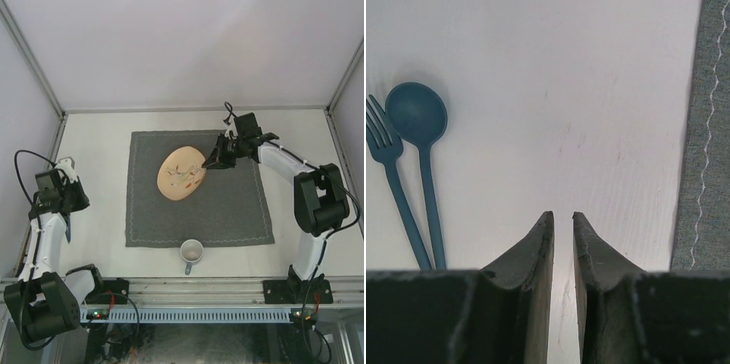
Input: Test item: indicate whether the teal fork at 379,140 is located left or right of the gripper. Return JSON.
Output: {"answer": "left"}
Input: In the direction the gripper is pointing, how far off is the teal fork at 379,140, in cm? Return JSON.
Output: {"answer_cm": 8}
